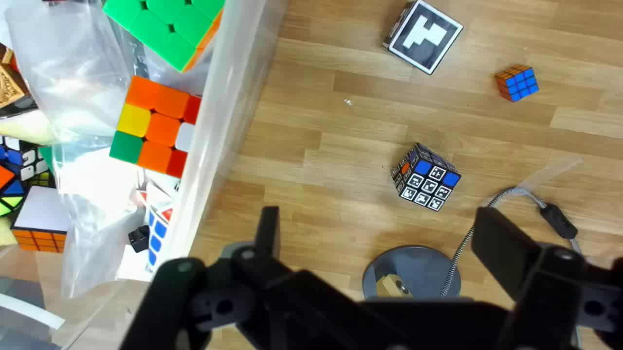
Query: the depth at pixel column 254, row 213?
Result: about 54 cm
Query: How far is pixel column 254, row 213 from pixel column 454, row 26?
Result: about 36 cm
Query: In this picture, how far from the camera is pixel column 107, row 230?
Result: about 38 cm
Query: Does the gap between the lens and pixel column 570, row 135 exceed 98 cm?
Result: nope
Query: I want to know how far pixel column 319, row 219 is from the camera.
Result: about 54 cm
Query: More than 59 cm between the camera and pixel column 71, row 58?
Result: nope
